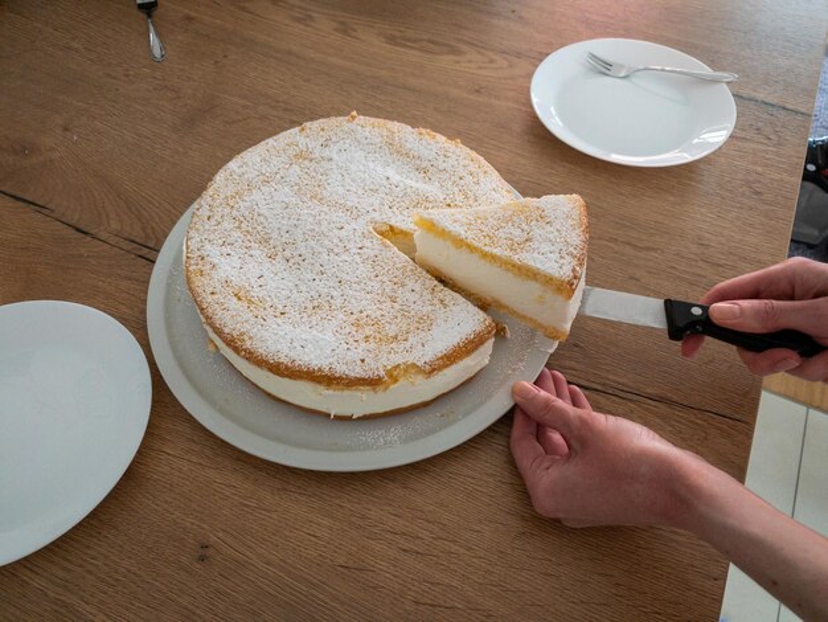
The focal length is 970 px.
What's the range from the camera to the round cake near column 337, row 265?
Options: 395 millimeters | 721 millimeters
721 millimeters
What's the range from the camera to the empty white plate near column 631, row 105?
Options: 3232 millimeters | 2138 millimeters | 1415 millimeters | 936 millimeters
936 millimeters
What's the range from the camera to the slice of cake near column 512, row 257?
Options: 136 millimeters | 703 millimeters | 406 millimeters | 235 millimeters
703 millimeters
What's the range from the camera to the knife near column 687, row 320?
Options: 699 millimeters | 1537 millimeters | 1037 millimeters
699 millimeters
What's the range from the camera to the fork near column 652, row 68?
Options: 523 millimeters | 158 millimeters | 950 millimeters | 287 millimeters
950 millimeters
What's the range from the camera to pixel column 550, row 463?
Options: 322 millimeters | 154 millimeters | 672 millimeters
672 millimeters
